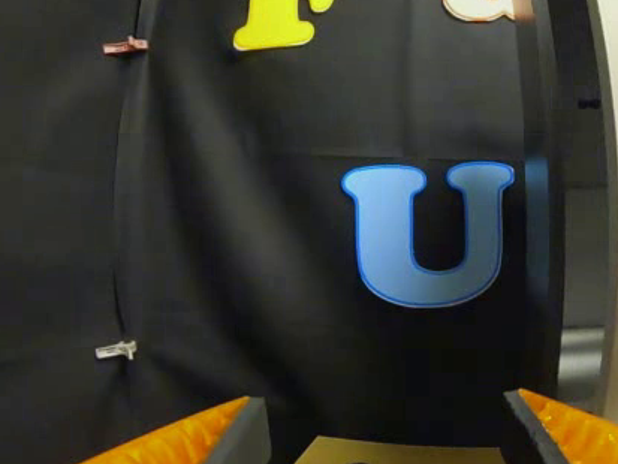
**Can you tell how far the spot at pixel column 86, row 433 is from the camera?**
30.0 inches.

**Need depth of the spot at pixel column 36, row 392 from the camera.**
26.6 inches.

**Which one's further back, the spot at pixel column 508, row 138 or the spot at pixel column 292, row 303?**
The spot at pixel column 292, row 303.

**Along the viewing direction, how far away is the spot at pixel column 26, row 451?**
24.5 inches.

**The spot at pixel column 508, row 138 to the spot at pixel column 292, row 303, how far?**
20.3 inches.

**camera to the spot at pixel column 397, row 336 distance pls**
32.8 inches.

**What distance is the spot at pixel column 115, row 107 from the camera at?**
35.1 inches.

